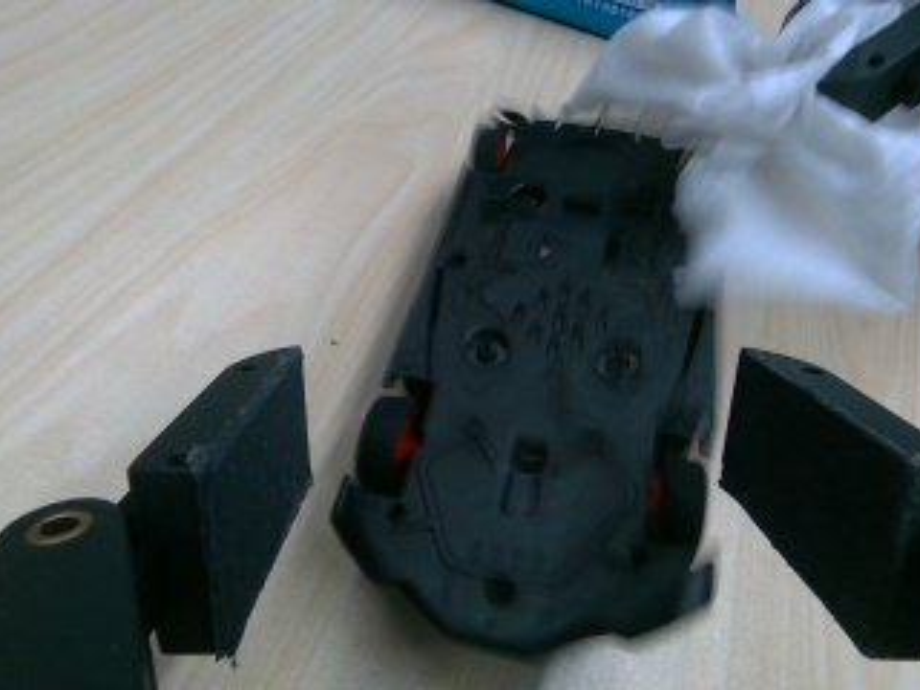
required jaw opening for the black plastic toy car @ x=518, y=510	6.0 centimeters
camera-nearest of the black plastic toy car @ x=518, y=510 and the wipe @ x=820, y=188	the black plastic toy car
